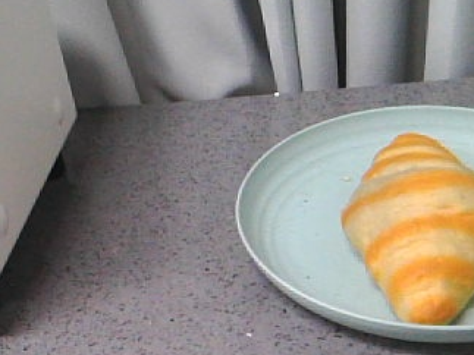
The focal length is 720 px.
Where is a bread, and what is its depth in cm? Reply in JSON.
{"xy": [429, 225], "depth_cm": 34.8}
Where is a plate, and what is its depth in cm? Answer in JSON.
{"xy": [303, 204], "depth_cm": 44.5}
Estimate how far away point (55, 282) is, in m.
0.43
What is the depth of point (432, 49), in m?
0.55
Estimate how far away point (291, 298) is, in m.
0.39
